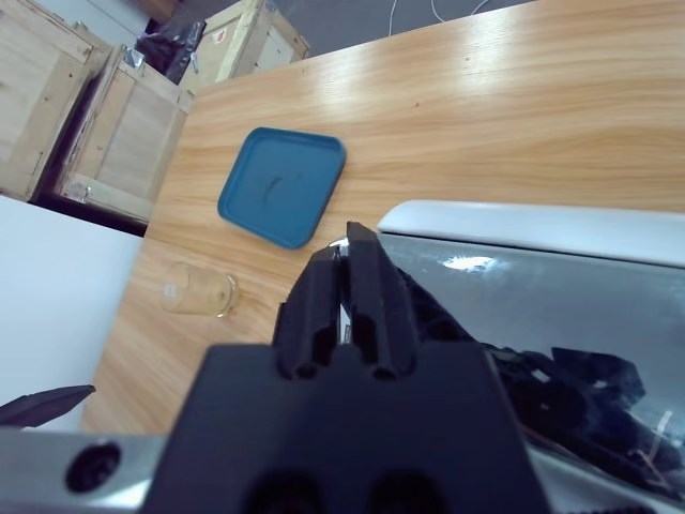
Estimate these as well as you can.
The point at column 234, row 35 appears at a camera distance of 45.9 inches.
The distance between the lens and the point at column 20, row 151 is 34.8 inches.
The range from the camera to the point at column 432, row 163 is 13.4 inches.
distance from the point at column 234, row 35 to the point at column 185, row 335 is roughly 46.8 inches
